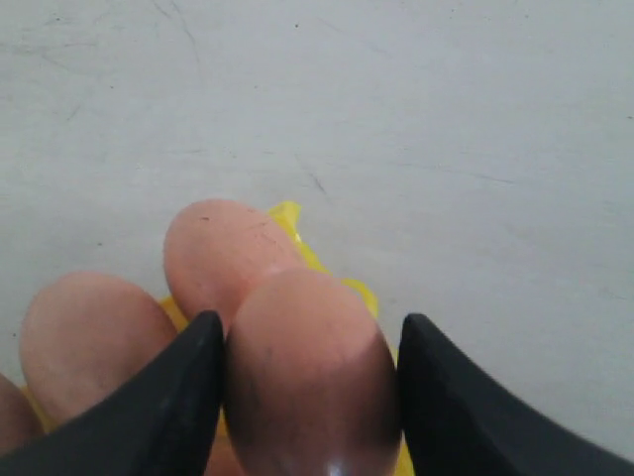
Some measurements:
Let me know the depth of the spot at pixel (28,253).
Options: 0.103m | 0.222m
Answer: 0.222m
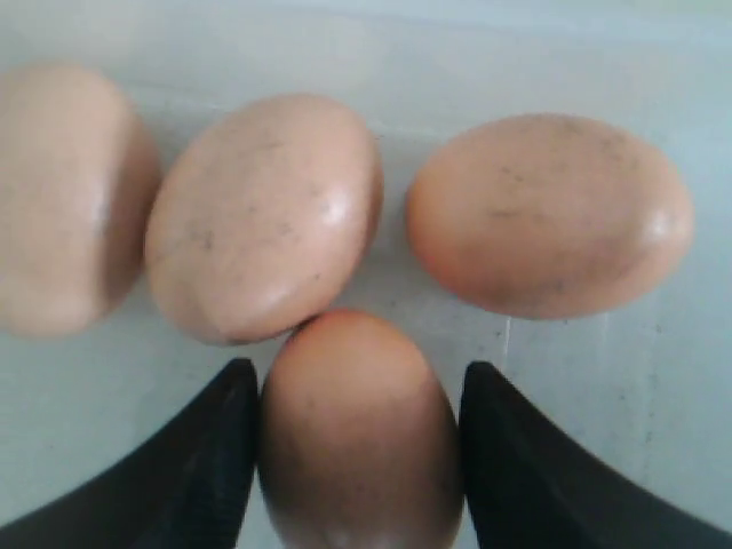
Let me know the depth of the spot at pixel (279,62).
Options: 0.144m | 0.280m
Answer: 0.144m
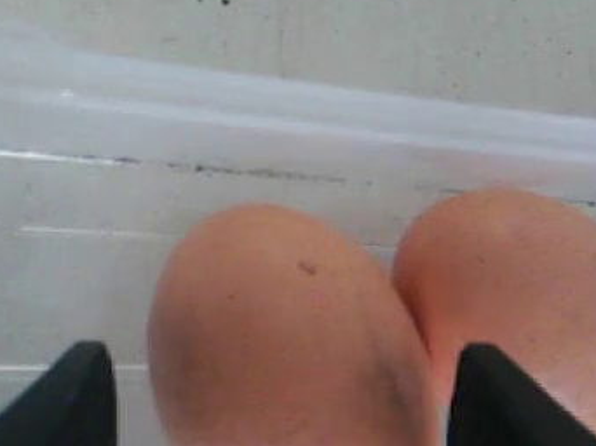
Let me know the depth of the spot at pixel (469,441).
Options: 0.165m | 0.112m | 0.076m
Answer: 0.112m
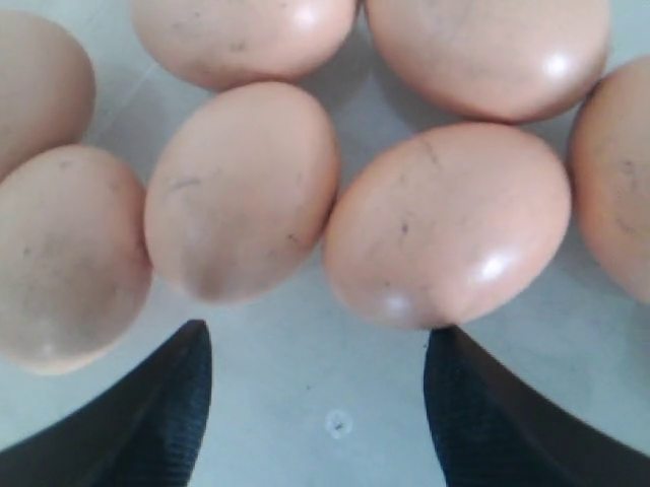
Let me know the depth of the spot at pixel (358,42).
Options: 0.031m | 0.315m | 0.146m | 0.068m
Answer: 0.146m
